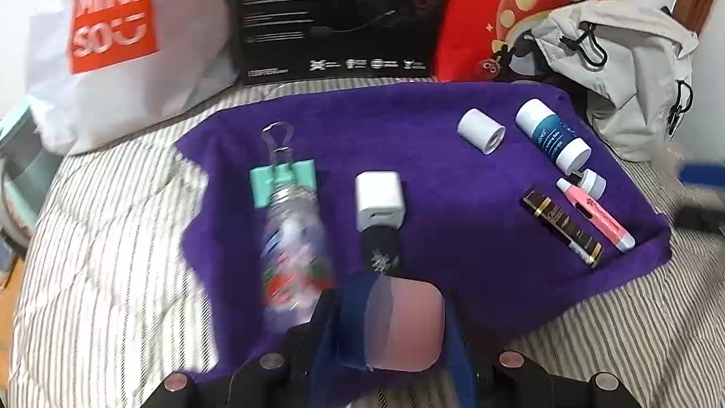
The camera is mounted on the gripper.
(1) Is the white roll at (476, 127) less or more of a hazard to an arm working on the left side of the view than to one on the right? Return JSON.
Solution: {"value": "less"}
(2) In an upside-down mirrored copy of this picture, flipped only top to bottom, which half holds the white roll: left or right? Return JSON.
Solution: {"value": "right"}
